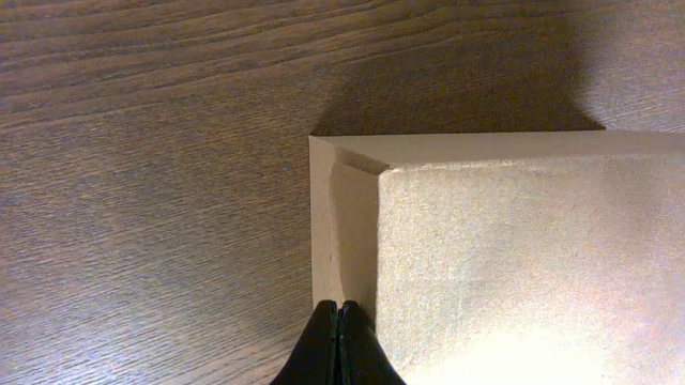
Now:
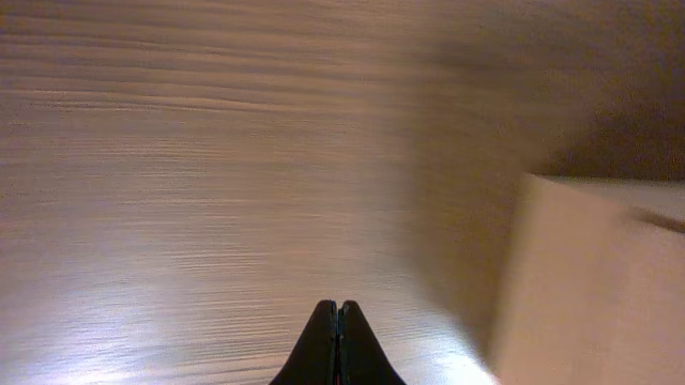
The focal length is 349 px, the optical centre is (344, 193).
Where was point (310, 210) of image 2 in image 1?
[31, 254]
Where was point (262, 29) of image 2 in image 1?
out of view
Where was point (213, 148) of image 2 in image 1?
out of view
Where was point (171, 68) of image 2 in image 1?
out of view
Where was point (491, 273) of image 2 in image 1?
[285, 267]
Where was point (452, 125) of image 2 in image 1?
[167, 120]
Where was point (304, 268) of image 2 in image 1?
[54, 320]
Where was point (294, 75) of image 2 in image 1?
out of view
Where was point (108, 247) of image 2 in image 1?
out of view
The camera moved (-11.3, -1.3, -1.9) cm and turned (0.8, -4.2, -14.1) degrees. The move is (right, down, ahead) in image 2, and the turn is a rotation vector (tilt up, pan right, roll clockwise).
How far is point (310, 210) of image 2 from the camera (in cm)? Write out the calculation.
Match in image 1: (31, 254)
Lens distortion: small
Corrected for the turn = (31, 254) rotated by (-0.8, 4.2, 14.1) degrees = (68, 185)
Shift in x = 68 - 310 = -242 px
Pixels from centre = 68 - 344 = -276 px
Depth = (focal length × move right - pixels from centre × move ahead) / shift = (349 × (-11.3) - (-276) × (-1.9)) / (-242) = (-3943.7 - 524.4) / (-242) = -4468.1 / (-242) = 18.5 cm
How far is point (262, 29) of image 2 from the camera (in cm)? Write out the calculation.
Match in image 1: out of view, so can't triangulate
Depth ≈ 15.7 cm
